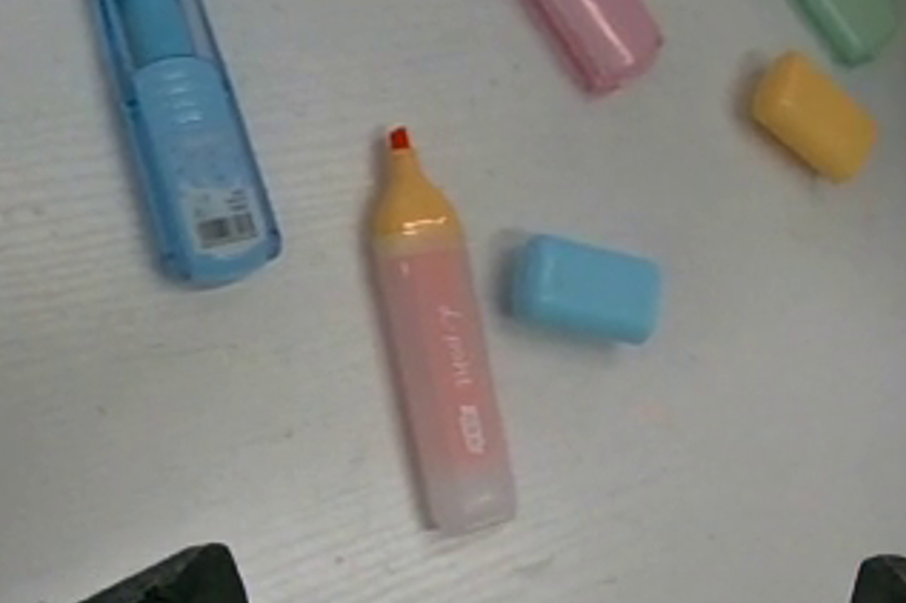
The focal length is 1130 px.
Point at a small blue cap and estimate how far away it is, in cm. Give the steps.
Pixel: (581, 290)
Opposite edges: (511, 271), (658, 308)
Apparent size = sqrt((658 - 511)**2 + (308 - 271)**2) = 152 px
Physical size ~ 4.3 cm
Depth = focal length * physical size / apparent size = 1130 * 4.3 / 152 = 32.0 cm
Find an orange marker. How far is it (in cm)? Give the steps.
Pixel: (421, 255)
Opposite edges: (395, 130), (475, 527)
Apparent size = sqrt((475 - 395)**2 + (527 - 130)**2) = 405 px
Physical size ~ 10.3 cm
Depth = focal length * physical size / apparent size = 1130 * 10.3 / 405 = 28.7 cm
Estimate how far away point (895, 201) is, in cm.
38.1
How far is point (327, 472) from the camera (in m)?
0.281
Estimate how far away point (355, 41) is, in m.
0.281
